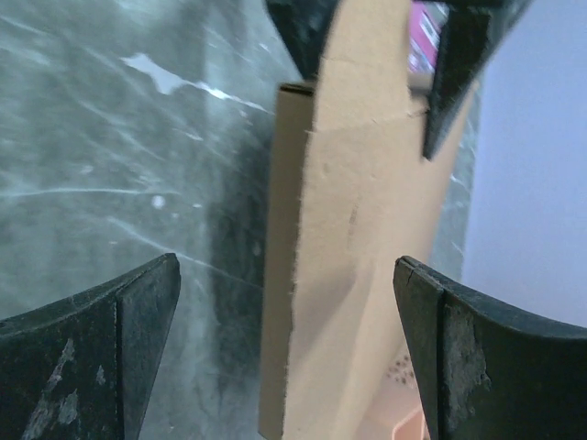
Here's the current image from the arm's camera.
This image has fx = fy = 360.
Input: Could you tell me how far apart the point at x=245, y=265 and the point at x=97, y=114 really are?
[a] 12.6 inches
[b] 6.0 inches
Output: b
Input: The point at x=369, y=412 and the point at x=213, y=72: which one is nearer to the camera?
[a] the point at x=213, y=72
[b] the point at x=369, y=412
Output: a
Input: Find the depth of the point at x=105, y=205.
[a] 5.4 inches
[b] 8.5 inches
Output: b
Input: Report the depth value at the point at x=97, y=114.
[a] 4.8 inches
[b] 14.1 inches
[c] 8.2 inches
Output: c
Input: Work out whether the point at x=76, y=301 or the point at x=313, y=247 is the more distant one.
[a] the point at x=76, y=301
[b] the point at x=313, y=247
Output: b
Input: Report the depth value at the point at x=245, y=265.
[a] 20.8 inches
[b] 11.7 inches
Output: b
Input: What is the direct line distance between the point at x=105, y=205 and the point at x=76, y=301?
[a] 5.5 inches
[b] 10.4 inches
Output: a
